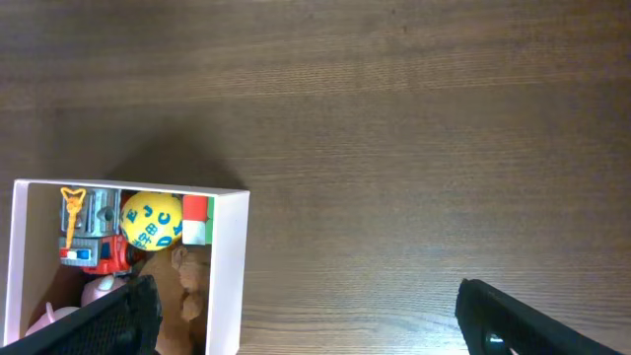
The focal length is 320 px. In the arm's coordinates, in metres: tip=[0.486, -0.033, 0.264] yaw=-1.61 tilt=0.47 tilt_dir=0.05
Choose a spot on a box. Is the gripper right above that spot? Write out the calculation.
Box: at (37, 272)
Where the gripper would land: (324, 215)
Error right in the image ≈ -0.274 m
Error up in the image ≈ -0.050 m
Image right, in the arm's axes = (cos(yaw), sin(yaw)) = (cos(-1.61), sin(-1.61)) = (-0.039, -0.999)
Image up, in the arm's axes = (-sin(yaw), cos(yaw)) = (0.999, -0.039)
Move = error right × image right + error up × image up = -0.274 × (-0.039, -0.999) + (-0.050) × (0.999, -0.039) = (-0.039, 0.276) m
Goal = tip + move = (0.486, -0.033) + (-0.039, 0.276) = (0.447, 0.243) m
Length of the move = √((-0.039)² + 0.276²) = 0.279 m
Lined up (within 0.02 m)? 0.279 ≥ 0.02, so no
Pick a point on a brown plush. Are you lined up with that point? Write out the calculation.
Brown plush: at (178, 267)
Where the gripper would land: (324, 215)
Error right in the image ≈ -0.139 m
Error up in the image ≈ -0.045 m
Image right, in the arm's axes = (cos(yaw), sin(yaw)) = (cos(-1.61), sin(-1.61)) = (-0.039, -0.999)
Image up, in the arm's axes = (-sin(yaw), cos(yaw)) = (0.999, -0.039)
Move = error right × image right + error up × image up = -0.139 × (-0.039, -0.999) + (-0.045) × (0.999, -0.039) = (-0.040, 0.141) m
Goal = tip + move = (0.486, -0.033) + (-0.040, 0.141) = (0.446, 0.108) m
Length of the move = √((-0.040)² + 0.141²) = 0.147 m
Lined up (within 0.02 m)? 0.147 ≥ 0.02, so no
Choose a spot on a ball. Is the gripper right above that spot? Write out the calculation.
Ball: at (152, 208)
Where the gripper would land: (324, 215)
Error right in the image ≈ -0.166 m
Error up in the image ≈ 0.012 m
Image right, in the arm's axes = (cos(yaw), sin(yaw)) = (cos(-1.61), sin(-1.61)) = (-0.039, -0.999)
Image up, in the arm's axes = (-sin(yaw), cos(yaw)) = (0.999, -0.039)
Move = error right × image right + error up × image up = -0.166 × (-0.039, -0.999) + 0.012 × (0.999, -0.039) = (0.018, 0.165) m
Goal = tip + move = (0.486, -0.033) + (0.018, 0.165) = (0.504, 0.132) m
Length of the move = √(0.018² + 0.165²) = 0.166 m
Lined up (within 0.02 m)? 0.166 ≥ 0.02, so no
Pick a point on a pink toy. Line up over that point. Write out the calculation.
Pink toy: at (93, 289)
Where the gripper would land: (324, 215)
Error right in the image ≈ -0.240 m
Error up in the image ≈ -0.074 m
Image right, in the arm's axes = (cos(yaw), sin(yaw)) = (cos(-1.61), sin(-1.61)) = (-0.039, -0.999)
Image up, in the arm's axes = (-sin(yaw), cos(yaw)) = (0.999, -0.039)
Move = error right × image right + error up × image up = -0.240 × (-0.039, -0.999) + (-0.074) × (0.999, -0.039) = (-0.065, 0.243) m
Goal = tip + move = (0.486, -0.033) + (-0.065, 0.243) = (0.421, 0.210) m
Length of the move = √((-0.065)² + 0.243²) = 0.252 m
Lined up before the move (within 0.02 m)? 0.252 ≥ 0.02, so no
